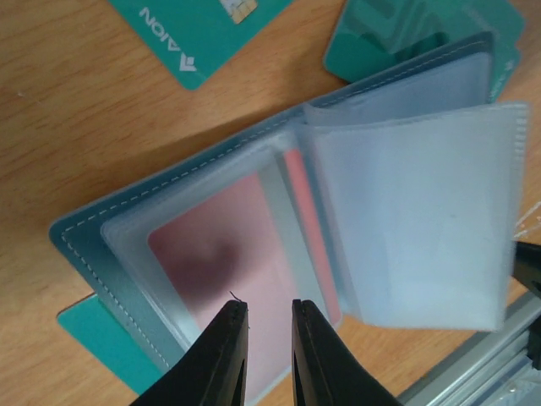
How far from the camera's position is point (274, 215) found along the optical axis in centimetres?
11.0

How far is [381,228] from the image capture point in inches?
4.23

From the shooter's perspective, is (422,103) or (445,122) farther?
(422,103)

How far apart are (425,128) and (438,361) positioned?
0.217 m

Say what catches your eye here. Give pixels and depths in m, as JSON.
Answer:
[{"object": "red card", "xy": [228, 245], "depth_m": 0.106}]

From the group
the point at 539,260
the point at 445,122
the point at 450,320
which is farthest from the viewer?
the point at 450,320

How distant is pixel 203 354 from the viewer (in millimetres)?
64

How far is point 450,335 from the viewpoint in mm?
226

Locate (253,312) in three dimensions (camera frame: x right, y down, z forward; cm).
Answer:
(-0.5, 4.1, 12.2)

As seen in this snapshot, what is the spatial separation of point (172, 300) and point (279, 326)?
0.048 metres

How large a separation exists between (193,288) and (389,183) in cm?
6.8

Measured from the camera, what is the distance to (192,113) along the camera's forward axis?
0.314 feet

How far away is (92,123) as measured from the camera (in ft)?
0.281

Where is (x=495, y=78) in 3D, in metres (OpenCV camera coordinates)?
(0.099, -0.053, 0.143)

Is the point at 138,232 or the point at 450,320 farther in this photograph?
the point at 450,320

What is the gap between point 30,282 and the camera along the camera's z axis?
0.095 metres

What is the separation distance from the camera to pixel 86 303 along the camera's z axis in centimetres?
10.4
